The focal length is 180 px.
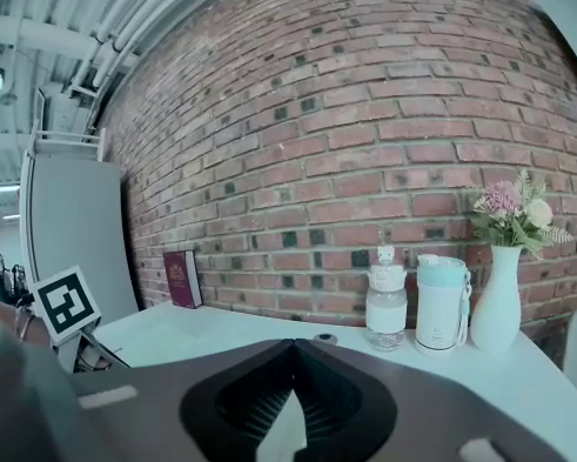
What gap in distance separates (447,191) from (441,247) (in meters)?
0.125

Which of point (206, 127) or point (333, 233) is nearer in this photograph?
point (333, 233)

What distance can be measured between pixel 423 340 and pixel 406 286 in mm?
139

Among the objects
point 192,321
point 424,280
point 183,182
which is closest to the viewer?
point 424,280

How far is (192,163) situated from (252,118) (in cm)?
28.2

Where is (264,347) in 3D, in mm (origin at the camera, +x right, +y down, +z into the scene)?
(-14, 66, 87)

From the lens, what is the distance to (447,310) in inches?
8.26

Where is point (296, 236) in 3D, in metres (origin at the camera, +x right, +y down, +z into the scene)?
(0.021, 0.015, 0.455)

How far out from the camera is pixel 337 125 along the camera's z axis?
396 mm

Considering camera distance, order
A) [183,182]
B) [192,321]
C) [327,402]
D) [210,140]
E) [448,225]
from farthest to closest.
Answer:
[183,182] → [210,140] → [192,321] → [448,225] → [327,402]

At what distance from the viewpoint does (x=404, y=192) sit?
0.347m

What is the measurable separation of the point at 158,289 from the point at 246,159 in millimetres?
802

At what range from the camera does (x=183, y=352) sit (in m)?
0.331

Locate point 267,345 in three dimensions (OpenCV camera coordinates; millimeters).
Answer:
(-13, 66, 90)

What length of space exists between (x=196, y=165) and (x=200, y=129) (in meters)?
0.134

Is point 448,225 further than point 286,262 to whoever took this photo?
No

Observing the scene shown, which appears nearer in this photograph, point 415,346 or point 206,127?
point 415,346

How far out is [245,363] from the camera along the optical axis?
0.219ft

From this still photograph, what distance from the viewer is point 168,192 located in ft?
2.208

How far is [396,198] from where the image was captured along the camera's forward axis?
355mm

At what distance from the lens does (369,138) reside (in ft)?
1.212

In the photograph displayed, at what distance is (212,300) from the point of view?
603 mm

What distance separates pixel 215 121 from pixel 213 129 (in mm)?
30
